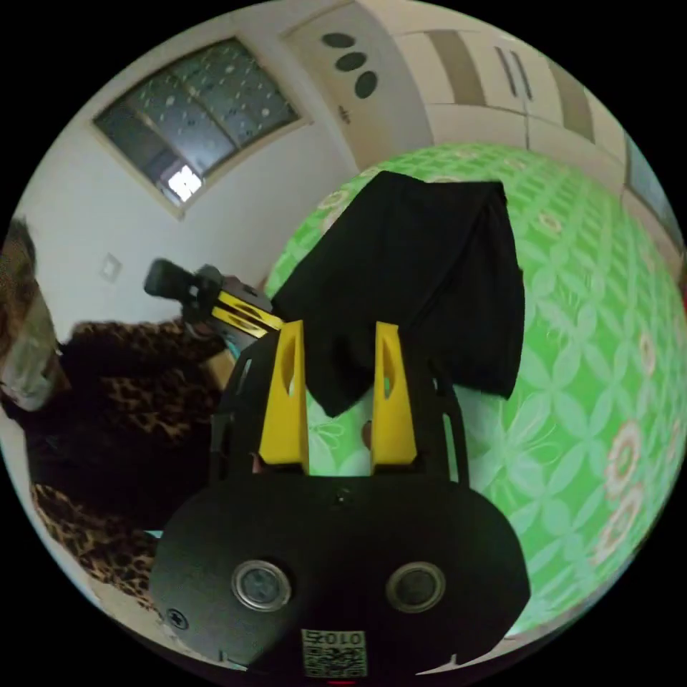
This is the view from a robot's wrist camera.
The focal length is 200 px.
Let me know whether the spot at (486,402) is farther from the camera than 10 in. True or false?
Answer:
False.
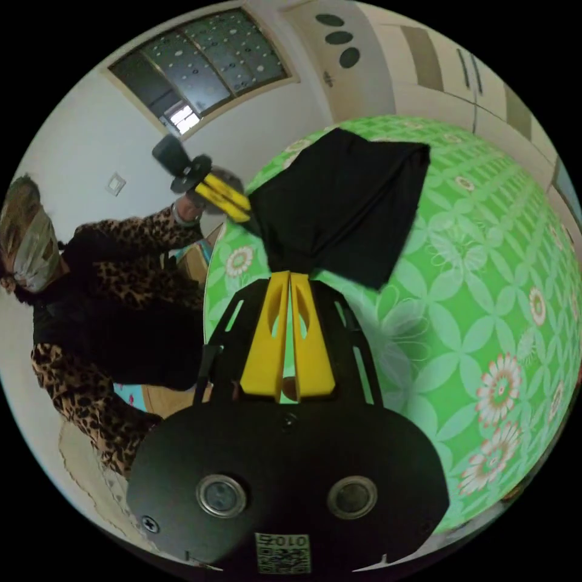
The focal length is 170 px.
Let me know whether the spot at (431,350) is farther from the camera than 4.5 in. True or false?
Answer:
True.
